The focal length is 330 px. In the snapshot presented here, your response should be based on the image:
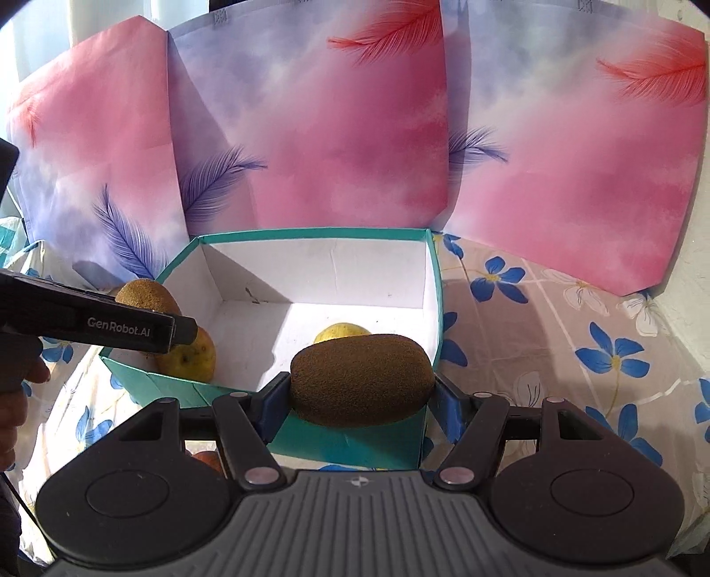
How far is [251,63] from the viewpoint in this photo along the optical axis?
34.3cm

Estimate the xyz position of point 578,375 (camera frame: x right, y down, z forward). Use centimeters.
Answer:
(23.2, 8.0, 28.9)

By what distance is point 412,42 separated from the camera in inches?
12.75

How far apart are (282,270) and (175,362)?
0.549ft

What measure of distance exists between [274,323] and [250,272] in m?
0.072

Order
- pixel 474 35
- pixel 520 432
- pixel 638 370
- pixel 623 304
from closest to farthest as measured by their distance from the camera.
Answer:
pixel 520 432 < pixel 638 370 < pixel 474 35 < pixel 623 304

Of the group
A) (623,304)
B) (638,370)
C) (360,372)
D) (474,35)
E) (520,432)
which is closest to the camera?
(520,432)

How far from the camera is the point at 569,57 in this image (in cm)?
26.2

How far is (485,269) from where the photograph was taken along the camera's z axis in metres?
0.440

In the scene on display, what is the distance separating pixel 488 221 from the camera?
1.530 ft

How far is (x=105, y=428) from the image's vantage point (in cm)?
28.5

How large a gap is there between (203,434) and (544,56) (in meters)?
0.487

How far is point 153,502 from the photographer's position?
0.042 m

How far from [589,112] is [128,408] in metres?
0.666

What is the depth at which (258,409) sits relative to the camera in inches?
3.78

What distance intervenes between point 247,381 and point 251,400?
252 mm

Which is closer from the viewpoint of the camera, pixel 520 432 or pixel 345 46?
pixel 520 432

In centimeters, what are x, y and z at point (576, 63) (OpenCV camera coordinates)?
(26.7, -29.0, 26.0)

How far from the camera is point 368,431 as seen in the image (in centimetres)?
20.4

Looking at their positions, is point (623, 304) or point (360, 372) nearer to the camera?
point (360, 372)

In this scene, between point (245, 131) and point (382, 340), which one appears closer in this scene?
point (382, 340)

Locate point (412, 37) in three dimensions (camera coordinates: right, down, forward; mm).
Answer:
(67, -333, 319)

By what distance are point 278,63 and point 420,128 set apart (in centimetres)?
21.3
